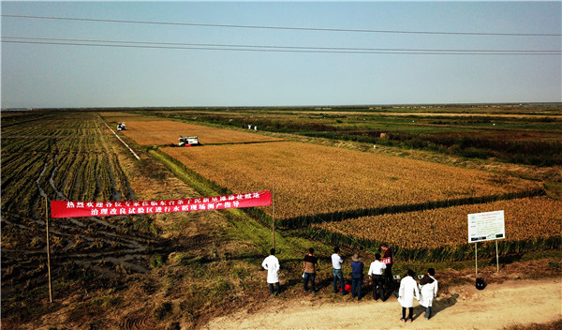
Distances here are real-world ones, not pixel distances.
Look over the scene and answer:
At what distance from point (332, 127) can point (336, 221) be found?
197ft

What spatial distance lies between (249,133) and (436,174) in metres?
49.4

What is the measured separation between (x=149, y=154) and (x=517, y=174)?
1550 inches

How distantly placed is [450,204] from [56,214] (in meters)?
19.7

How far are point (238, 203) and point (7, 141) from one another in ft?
196

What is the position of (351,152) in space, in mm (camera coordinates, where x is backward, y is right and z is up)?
(-46500, 8726, 1560)

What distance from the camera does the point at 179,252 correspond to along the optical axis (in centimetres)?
1541

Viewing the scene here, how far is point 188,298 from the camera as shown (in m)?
11.7

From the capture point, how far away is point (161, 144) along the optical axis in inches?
2126

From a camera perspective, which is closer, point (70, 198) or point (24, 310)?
point (24, 310)

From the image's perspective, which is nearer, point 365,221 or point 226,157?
point 365,221

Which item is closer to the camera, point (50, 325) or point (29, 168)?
point (50, 325)

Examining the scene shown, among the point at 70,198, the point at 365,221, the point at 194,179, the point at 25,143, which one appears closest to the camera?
the point at 365,221

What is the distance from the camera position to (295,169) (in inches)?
1300

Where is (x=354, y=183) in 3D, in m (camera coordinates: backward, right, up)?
(-26.94, 5.26, -1.31)

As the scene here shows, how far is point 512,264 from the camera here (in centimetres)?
1448

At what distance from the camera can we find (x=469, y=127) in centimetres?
7575

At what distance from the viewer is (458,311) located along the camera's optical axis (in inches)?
431

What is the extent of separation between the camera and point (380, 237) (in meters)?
15.8

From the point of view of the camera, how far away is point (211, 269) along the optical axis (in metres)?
13.9

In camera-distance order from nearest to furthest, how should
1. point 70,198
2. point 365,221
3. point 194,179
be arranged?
point 365,221, point 70,198, point 194,179

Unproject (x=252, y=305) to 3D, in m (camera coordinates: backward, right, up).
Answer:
(-11.33, -0.86, -4.21)

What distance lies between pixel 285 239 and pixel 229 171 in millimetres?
15520
